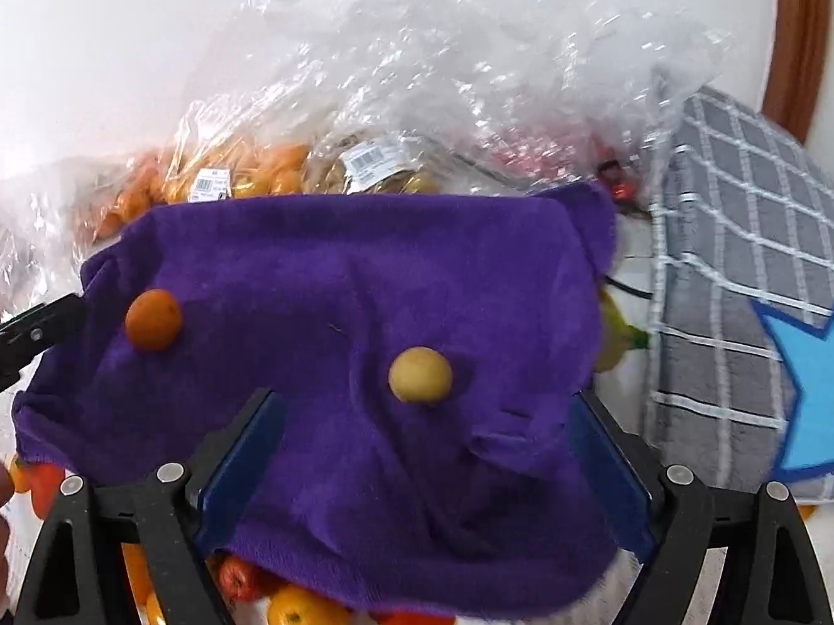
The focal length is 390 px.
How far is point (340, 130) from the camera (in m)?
0.292
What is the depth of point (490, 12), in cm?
22.4
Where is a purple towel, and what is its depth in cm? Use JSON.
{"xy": [464, 505], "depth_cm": 13.7}
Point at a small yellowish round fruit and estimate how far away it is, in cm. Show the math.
Location: (418, 375)
Edges: (389, 372), (452, 377)
Size in the image = √((452 - 389)² + (377 - 372)²) = 63 px
Real size ≈ 2.8 cm
Distance from the camera = focal length · real size / size in the image = 390 · 2.8 / 63 = 17.3 cm
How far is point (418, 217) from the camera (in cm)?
23.7
